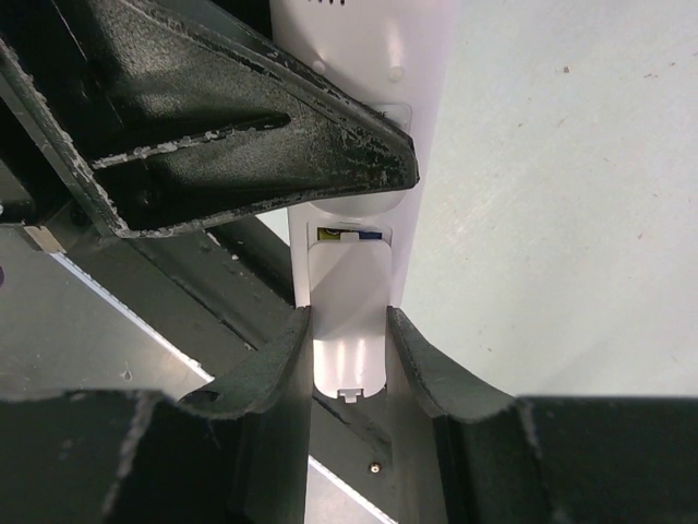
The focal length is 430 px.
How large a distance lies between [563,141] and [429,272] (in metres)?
0.145

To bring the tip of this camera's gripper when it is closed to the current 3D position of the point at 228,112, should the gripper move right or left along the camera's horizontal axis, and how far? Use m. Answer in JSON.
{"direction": "left", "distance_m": 0.030}

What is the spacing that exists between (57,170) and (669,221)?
393 mm

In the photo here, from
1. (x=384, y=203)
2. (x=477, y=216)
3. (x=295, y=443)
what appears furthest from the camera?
(x=477, y=216)

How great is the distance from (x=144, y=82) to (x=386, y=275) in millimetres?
90

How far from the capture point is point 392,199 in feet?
0.427

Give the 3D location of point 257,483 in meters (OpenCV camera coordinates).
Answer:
(-0.014, 0.032, 0.062)

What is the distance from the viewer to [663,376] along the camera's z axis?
37.5 cm

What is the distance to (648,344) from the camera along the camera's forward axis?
367 mm

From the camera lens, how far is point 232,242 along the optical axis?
15.09 inches

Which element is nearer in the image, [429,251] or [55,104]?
[55,104]

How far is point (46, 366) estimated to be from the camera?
45.0 cm

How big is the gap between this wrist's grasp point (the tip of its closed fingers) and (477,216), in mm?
230

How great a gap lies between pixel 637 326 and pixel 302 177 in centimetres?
36.6

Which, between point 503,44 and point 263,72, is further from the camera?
point 503,44

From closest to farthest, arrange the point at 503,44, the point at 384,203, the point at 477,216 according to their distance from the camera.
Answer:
1. the point at 384,203
2. the point at 503,44
3. the point at 477,216

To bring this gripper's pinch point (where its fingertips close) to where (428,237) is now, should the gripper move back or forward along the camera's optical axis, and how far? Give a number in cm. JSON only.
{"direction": "forward", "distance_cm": 21.0}

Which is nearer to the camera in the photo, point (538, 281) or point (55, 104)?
point (55, 104)

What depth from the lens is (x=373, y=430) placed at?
1.412 ft

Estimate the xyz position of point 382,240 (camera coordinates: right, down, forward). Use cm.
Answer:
(0.9, -0.8, 14.2)

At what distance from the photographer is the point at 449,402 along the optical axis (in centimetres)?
6.9

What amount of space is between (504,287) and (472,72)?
0.175m

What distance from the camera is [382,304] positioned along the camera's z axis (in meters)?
0.150

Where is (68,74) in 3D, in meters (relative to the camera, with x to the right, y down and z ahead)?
(-0.065, -0.044, 0.097)

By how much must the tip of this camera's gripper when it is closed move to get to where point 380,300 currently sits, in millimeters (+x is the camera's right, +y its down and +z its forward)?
(10, -4, 0)

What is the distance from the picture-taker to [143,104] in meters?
0.106

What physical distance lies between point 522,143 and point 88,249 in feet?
1.276
